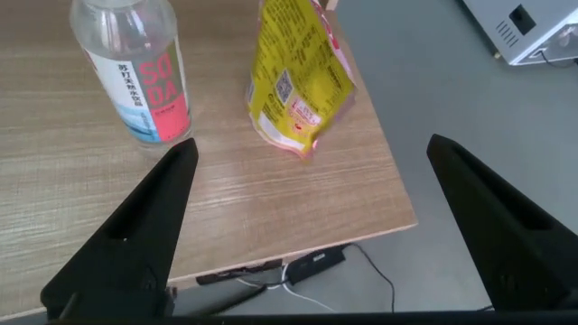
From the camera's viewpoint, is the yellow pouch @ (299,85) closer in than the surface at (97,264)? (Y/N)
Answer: N
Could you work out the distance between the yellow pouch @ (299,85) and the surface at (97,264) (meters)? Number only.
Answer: 0.199
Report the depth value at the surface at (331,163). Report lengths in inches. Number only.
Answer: 13.9
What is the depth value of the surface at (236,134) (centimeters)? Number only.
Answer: 33.7
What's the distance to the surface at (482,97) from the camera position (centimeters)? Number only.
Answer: 159.5
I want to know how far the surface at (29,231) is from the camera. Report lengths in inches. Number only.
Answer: 9.9
